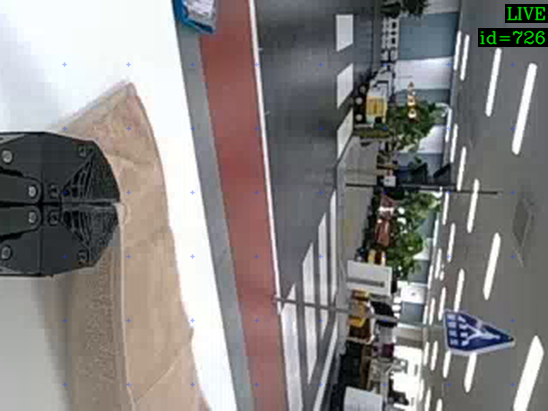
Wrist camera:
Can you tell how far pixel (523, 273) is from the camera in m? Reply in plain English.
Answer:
The distance from the camera to pixel (523, 273) is 5.15 m.
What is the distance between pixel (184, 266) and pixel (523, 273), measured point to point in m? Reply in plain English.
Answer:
Going straight from pixel (184, 266) to pixel (523, 273) covers 5.76 m.
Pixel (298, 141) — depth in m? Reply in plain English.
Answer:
In camera coordinates, pixel (298, 141) has a depth of 4.37 m.
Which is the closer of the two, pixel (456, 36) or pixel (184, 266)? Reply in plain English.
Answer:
Between pixel (456, 36) and pixel (184, 266), the one that comes first in depth is pixel (184, 266).
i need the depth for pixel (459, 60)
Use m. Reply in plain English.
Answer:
The distance from the camera to pixel (459, 60) is 12.12 m.
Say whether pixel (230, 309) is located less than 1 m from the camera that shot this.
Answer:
No
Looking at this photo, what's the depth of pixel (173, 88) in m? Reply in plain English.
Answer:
Measured from the camera, pixel (173, 88) is 0.52 m away.
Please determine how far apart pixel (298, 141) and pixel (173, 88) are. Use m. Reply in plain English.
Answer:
Measured in 3D, the distance from pixel (298, 141) to pixel (173, 88) is 3.92 m.
